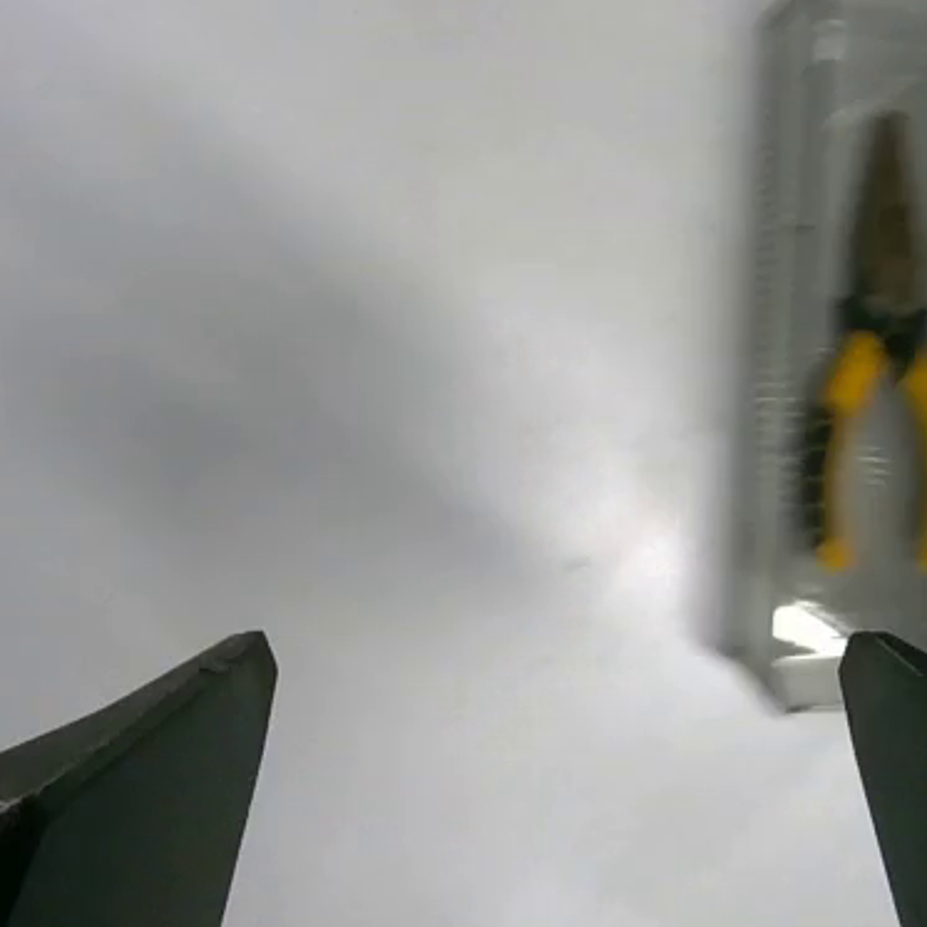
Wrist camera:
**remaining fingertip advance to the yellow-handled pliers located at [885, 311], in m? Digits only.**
0.211

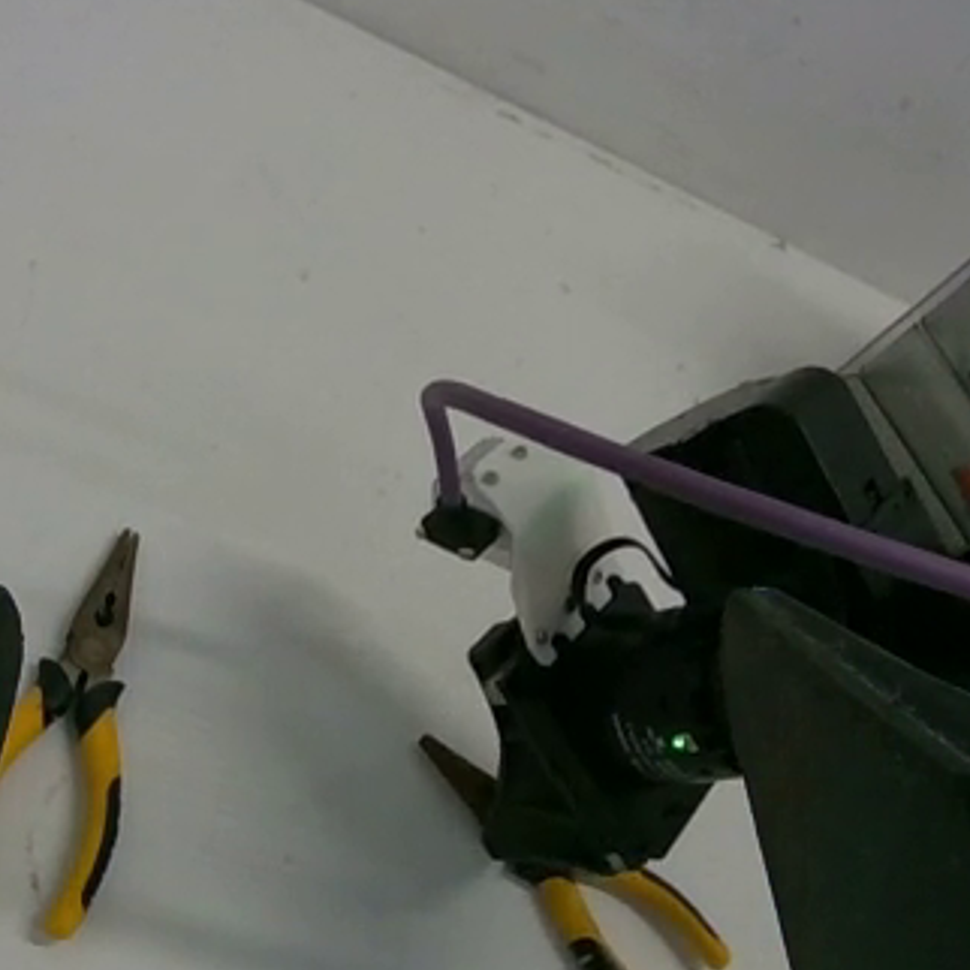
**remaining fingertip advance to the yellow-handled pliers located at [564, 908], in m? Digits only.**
0.087

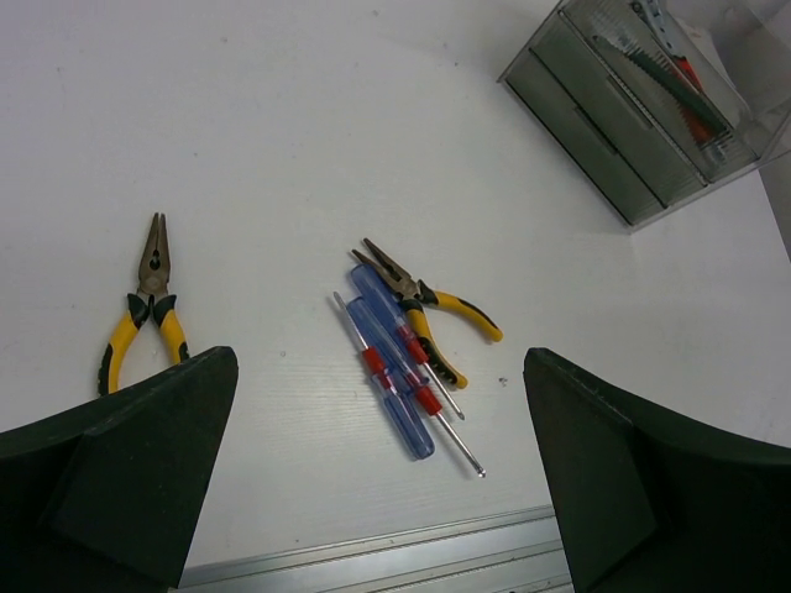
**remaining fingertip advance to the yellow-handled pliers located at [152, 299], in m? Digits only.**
0.143

